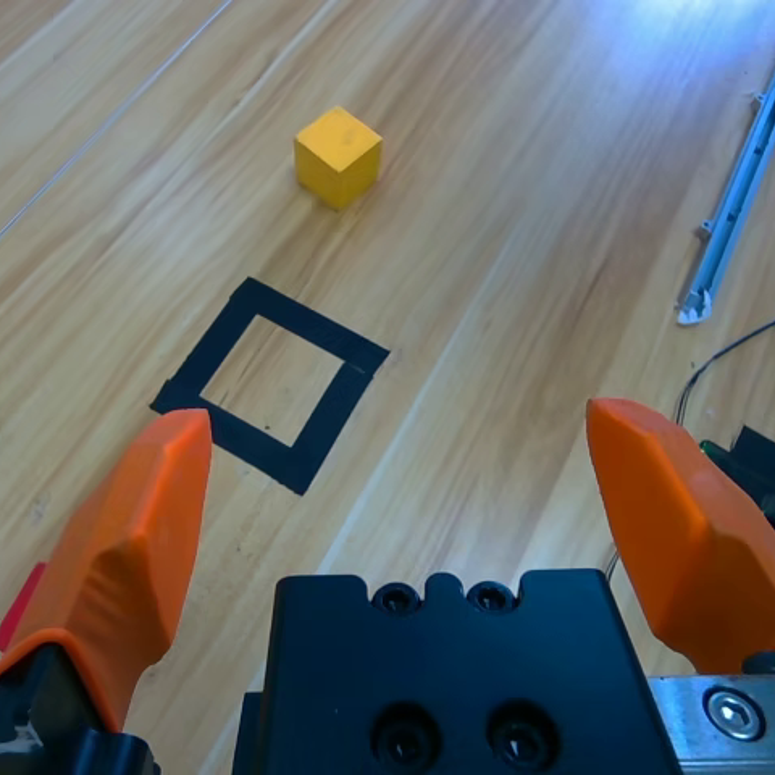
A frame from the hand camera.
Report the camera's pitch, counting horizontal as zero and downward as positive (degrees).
67
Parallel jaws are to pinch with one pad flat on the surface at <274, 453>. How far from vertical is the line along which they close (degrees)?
0
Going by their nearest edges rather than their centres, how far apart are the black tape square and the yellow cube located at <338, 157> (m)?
0.07
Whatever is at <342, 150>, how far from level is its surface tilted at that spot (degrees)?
2
